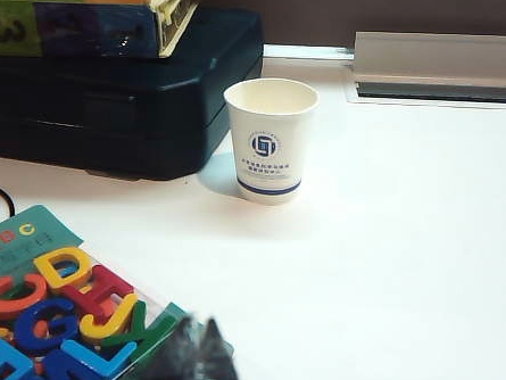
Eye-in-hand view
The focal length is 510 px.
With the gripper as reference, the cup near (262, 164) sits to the right.
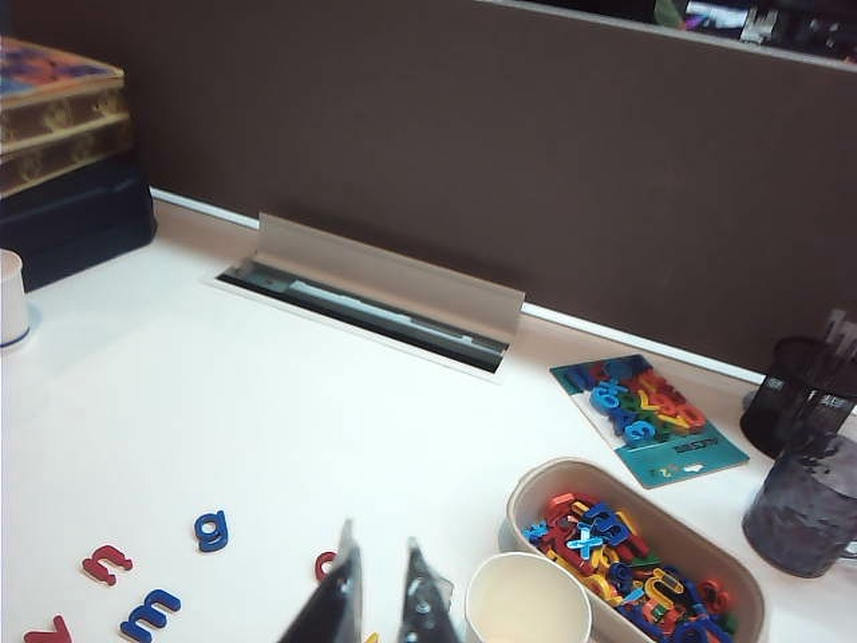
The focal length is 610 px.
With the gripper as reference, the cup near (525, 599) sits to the right.
